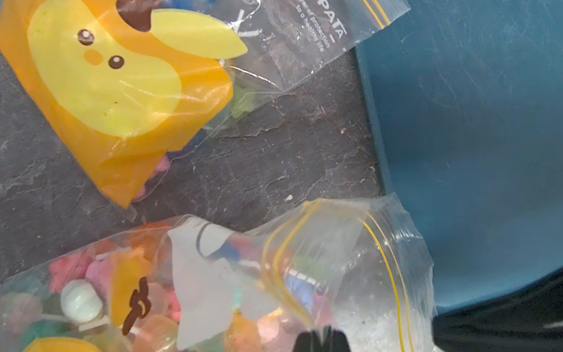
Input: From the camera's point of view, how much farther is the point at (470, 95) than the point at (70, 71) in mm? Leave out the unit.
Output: 68
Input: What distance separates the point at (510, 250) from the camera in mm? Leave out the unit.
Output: 256
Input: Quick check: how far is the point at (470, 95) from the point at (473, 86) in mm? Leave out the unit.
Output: 7
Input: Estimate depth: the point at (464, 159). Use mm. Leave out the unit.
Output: 259
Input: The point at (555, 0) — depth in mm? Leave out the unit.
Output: 283
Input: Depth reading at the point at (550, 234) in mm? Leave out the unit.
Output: 262
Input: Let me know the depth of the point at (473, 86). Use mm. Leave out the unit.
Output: 265
